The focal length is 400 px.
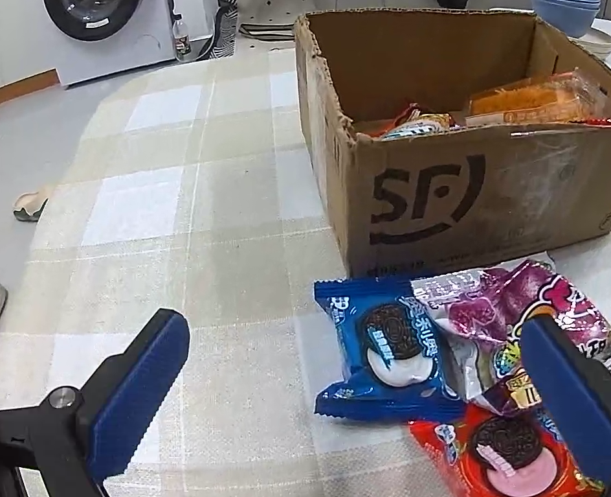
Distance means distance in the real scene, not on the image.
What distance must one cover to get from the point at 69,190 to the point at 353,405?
389mm

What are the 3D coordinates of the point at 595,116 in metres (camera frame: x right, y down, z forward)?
(0.211, -0.092, 0.225)

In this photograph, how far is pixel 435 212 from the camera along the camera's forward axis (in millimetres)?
232

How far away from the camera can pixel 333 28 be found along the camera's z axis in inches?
12.66

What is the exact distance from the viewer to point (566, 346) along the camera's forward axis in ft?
0.27

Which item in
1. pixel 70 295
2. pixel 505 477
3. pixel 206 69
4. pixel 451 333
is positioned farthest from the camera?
pixel 206 69

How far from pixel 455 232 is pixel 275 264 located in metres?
0.14

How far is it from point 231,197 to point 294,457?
0.792 feet

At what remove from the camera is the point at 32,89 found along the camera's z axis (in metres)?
2.13

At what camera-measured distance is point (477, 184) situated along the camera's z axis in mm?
217

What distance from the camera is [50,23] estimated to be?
5.697ft

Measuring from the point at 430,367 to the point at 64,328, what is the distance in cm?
28.7

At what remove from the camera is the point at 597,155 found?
208 millimetres

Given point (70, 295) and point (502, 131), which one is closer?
point (502, 131)

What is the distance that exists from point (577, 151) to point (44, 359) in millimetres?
425

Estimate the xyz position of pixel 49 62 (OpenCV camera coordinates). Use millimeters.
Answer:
(-1661, -1084, 1937)

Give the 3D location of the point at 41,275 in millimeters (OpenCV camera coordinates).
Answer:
(-261, 34, 331)

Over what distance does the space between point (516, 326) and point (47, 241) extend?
0.43 m

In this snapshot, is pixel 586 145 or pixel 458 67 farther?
pixel 458 67

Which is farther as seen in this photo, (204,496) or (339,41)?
(339,41)

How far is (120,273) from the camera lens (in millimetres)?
327

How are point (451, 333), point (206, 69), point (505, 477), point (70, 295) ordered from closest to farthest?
point (505, 477) < point (451, 333) < point (70, 295) < point (206, 69)

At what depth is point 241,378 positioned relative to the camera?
261 mm
